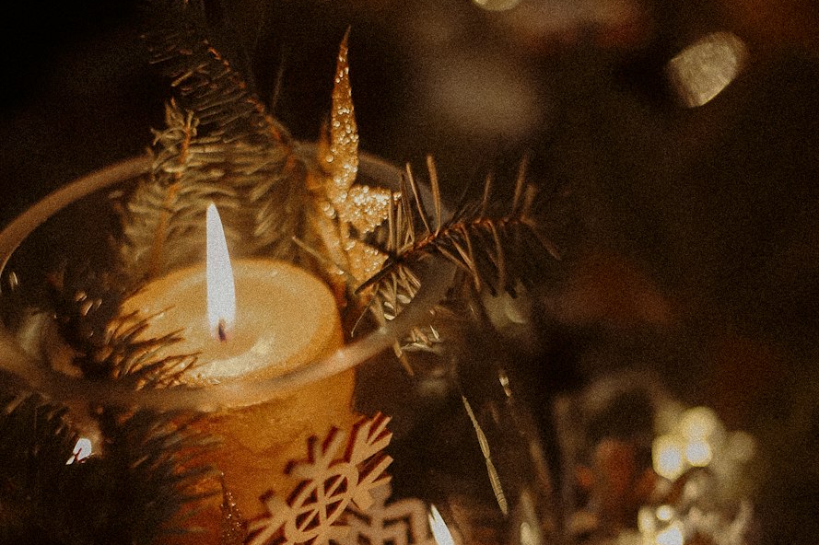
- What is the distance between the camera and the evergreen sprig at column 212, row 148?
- 0.539 metres.
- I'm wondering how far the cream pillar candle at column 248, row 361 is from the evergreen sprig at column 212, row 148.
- About 0.063 metres.
